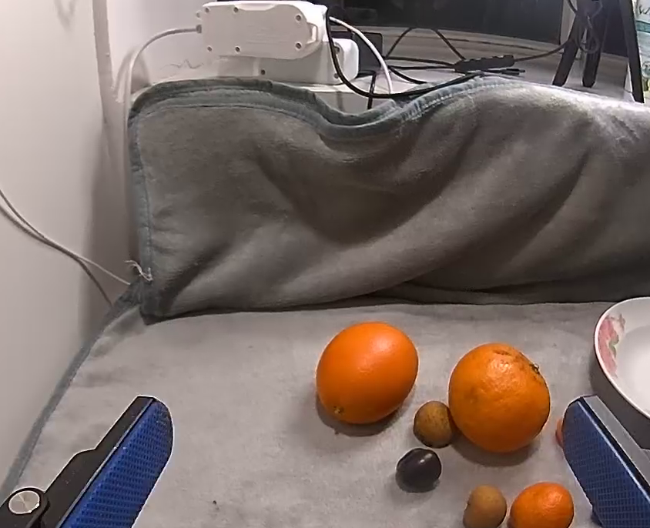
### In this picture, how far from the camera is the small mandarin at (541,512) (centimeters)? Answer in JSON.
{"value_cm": 21.4}

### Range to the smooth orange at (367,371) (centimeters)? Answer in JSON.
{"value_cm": 29.6}

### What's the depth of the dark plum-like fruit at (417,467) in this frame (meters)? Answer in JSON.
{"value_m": 0.259}

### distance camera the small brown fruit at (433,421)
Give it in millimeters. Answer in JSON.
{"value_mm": 290}

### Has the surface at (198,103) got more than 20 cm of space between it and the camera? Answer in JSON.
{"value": true}

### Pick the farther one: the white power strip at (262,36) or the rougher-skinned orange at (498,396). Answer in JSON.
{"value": "white power strip"}

